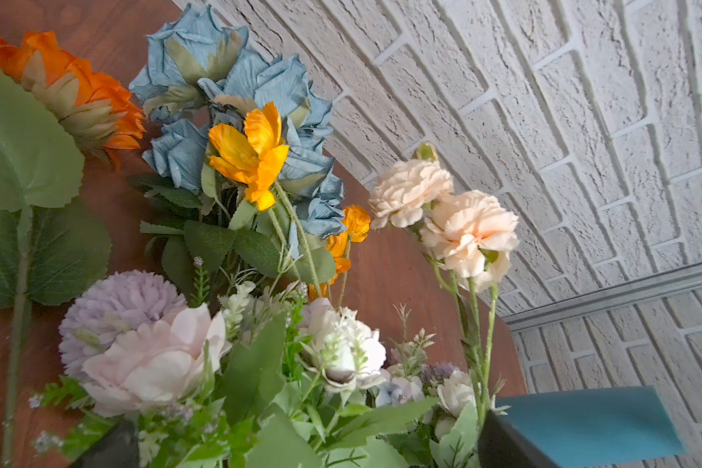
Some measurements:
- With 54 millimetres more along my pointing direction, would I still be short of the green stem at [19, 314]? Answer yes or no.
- yes
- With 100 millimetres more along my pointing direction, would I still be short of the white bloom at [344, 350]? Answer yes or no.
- no
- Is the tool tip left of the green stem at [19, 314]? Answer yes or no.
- no
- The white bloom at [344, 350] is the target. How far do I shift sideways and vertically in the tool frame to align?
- To center the white bloom at [344, 350] on the tool axis, the gripper moves 0.020 metres right and 0.045 metres down.
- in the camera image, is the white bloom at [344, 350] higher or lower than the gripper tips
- In the camera image, the white bloom at [344, 350] appears higher than the gripper tips.
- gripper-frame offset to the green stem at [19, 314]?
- The hand-frame displacement from the fingertips to the green stem at [19, 314] is 0.144 metres left, 0.022 metres down and 0.079 metres forward.
